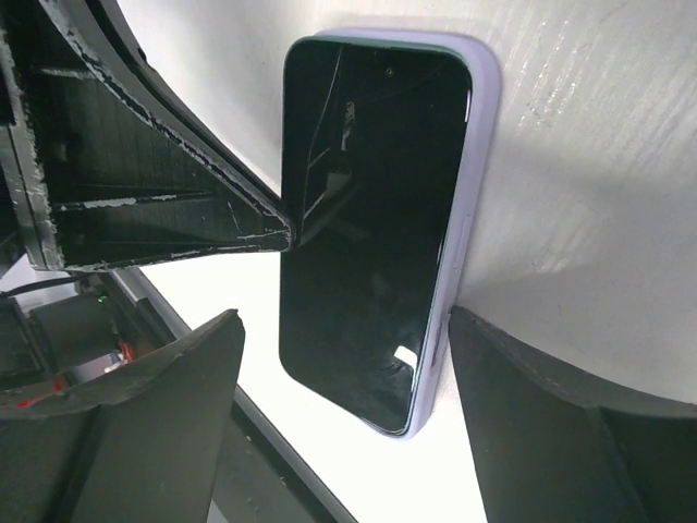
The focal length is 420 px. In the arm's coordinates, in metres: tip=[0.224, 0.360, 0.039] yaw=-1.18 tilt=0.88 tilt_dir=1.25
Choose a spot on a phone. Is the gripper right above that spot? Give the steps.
Phone: pixel (390, 109)
Going straight down, the gripper lands at: (375, 296)
Gap right in the image ~ 0.004 m
Gap up in the image ~ 0.068 m
Image right, in the arm's axes = (cos(yaw), sin(yaw)) = (cos(-1.18), sin(-1.18)) = (0.381, -0.925)
Image up, in the arm's axes = (-sin(yaw), cos(yaw)) = (0.925, 0.381)
Move = gap right * image right + gap up * image up = 0.004 * (0.381, -0.925) + 0.068 * (0.925, 0.381) = (0.064, 0.022) m
Goal = tip + move = (0.224, 0.360) + (0.064, 0.022) = (0.288, 0.382) m
Length of the move = sqrt(0.064**2 + 0.022**2) = 0.068 m
Lined up (within 0.02 m)? 0.068 >= 0.02, so no
